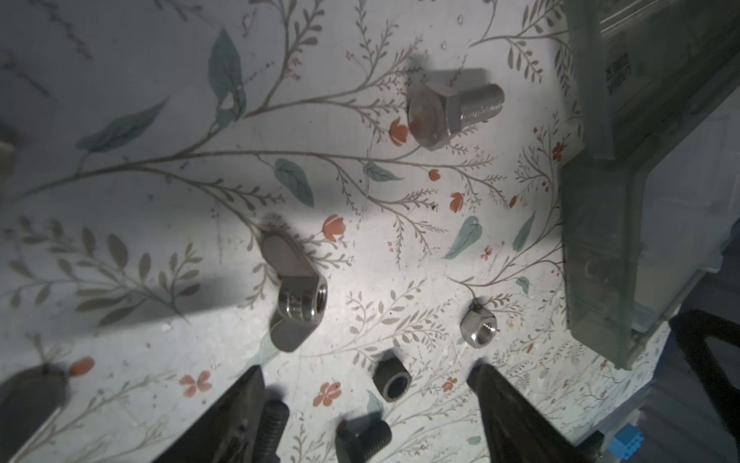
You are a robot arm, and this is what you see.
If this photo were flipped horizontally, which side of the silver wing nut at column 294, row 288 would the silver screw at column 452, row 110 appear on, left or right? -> left
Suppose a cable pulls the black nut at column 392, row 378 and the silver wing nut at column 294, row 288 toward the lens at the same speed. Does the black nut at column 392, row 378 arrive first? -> no
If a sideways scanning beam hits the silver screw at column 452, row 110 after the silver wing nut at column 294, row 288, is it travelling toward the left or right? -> right
